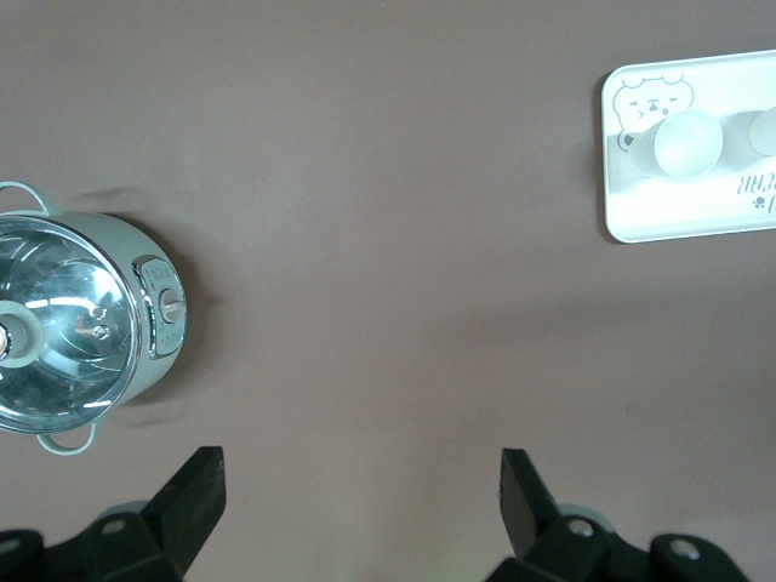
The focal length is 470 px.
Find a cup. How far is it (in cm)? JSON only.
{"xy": [680, 148], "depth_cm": 55.3}
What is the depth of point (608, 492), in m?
0.677
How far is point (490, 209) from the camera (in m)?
0.617
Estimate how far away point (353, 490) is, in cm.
67.5
